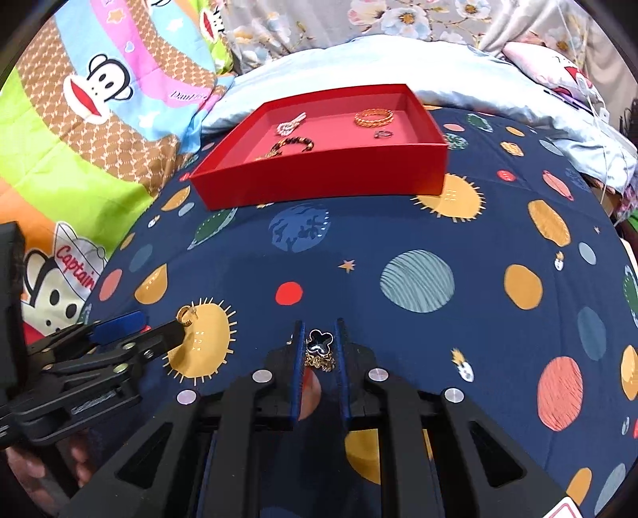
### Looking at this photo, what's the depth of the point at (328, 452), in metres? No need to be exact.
0.10 m

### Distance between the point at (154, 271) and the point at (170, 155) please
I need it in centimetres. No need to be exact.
28 cm

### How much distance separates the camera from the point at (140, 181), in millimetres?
326 mm

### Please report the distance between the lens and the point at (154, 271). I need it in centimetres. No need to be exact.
22 cm

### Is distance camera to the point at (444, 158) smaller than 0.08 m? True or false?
false

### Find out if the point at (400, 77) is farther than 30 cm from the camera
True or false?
true

